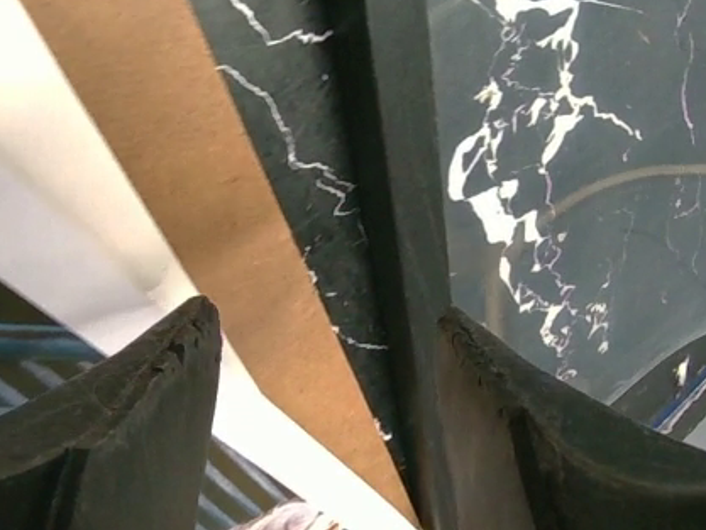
Prompt: How much distance lies between the surface at (39, 388) and the surface at (356, 427), point to point?
[A] 10.8 cm
[B] 5.0 cm
Response: A

Prompt: Between the surface at (55, 434) and the surface at (551, 102), which is at greater depth?
[A] the surface at (55, 434)
[B] the surface at (551, 102)
Response: B

Prompt: Distance from camera to the surface at (356, 427): does it exceed 40 cm?
[A] No
[B] Yes
Response: A

Prompt: Give me the depth of the surface at (39, 388).
[A] 15.4 cm
[B] 23.8 cm
[C] 6.5 cm
[D] 10.0 cm
Response: A

Prompt: How much distance separates the camera from the surface at (224, 202)?
[A] 32.0 cm
[B] 15.9 cm
Response: B

